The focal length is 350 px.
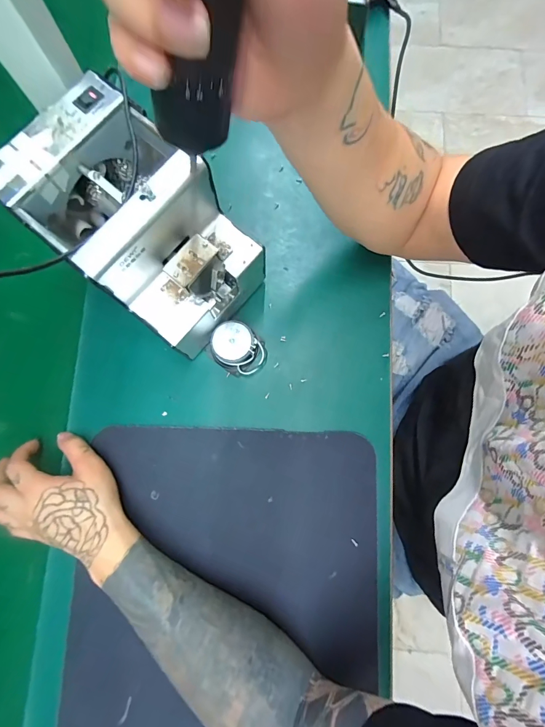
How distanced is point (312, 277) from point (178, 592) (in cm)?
34.0

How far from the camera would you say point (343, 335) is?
1.283ft

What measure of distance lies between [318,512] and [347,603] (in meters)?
0.087

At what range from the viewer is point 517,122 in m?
1.294

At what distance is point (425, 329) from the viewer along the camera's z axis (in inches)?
20.17

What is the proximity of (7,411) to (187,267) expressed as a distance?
1024mm

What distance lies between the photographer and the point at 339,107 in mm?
183

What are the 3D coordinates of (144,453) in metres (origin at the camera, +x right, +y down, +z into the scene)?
(-0.136, 0.096, 0.370)

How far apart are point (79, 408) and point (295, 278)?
0.914ft

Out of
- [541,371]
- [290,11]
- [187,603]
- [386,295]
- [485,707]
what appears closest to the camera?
[290,11]

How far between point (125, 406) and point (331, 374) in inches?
9.03

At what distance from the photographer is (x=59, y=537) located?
1.030 feet

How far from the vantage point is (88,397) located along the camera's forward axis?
0.382 metres

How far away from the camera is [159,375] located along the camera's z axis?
15.33 inches

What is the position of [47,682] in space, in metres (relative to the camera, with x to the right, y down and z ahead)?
(-0.269, 0.381, 0.415)

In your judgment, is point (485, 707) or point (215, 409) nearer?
point (485, 707)

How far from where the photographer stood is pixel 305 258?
1.328 feet

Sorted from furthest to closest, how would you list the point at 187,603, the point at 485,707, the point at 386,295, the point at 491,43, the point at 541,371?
the point at 491,43 → the point at 386,295 → the point at 187,603 → the point at 541,371 → the point at 485,707

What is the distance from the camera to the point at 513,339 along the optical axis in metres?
0.250

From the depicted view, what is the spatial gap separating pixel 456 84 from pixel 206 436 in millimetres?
1674

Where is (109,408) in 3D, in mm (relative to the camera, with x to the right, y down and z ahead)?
(-178, 49, 381)

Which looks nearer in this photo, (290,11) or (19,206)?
(290,11)

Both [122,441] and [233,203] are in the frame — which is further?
[233,203]
